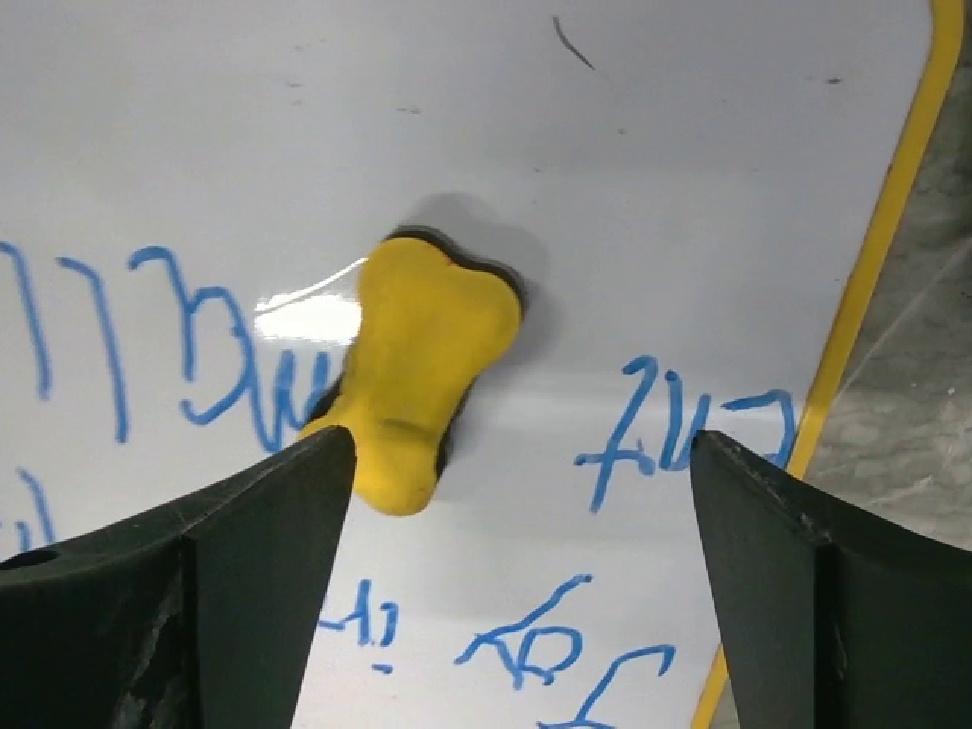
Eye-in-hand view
left or right to line up w/ the yellow eraser seen at (415, 366)? Return JSON.
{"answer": "left"}
Left/right offset of the board seen at (350, 123) with respect to the end effector, in centimetres? Return JSON. Positive means right.
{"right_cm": -4.0}
How far past the fingertips, in the pointing direction, is the yellow eraser seen at (415, 366), in centimetres? Return JSON.
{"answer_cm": 2.2}
How far must the jaws travel forward to reach the level of the board seen at (350, 123), in centimetres? Return JSON.
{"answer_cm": 5.7}
